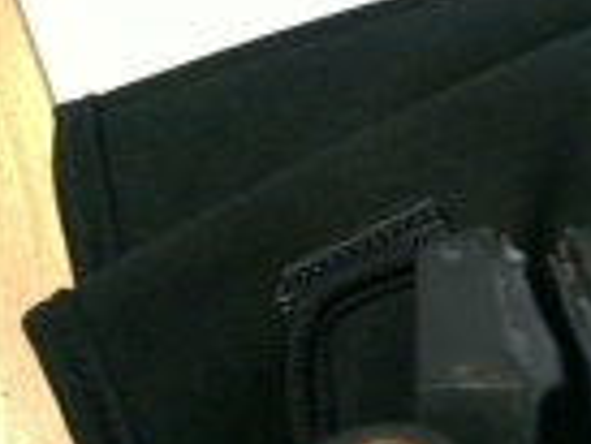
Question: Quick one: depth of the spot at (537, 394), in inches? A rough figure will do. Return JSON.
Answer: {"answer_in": 3}

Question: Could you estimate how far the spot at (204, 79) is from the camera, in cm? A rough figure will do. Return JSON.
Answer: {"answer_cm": 16}

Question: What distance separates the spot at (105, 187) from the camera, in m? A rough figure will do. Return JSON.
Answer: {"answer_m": 0.15}

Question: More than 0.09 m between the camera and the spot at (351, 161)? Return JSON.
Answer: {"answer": true}

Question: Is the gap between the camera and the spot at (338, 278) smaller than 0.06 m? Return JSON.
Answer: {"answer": false}

